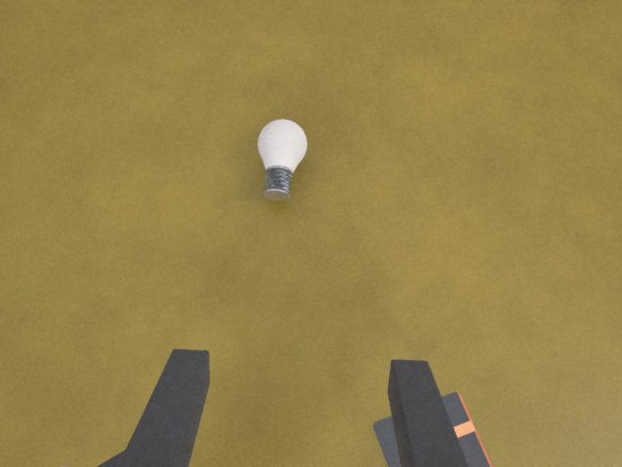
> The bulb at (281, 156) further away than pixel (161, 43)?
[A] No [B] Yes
A
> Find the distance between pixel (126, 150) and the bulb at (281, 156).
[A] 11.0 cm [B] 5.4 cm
A
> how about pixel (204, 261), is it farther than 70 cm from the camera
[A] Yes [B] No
B
